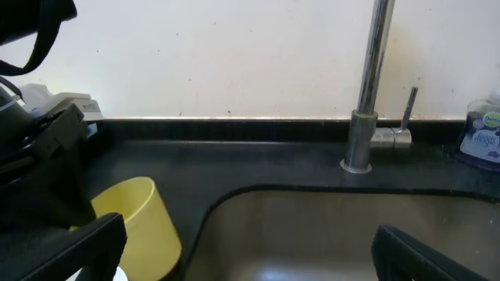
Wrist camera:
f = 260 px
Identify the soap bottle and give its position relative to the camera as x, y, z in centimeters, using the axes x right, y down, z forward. (32.0, 0.8, 35.4)
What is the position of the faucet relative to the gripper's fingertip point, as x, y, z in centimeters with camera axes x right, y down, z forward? (15.9, -3.8, 24.4)
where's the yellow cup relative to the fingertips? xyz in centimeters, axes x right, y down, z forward (-11.5, 2.4, 14.6)
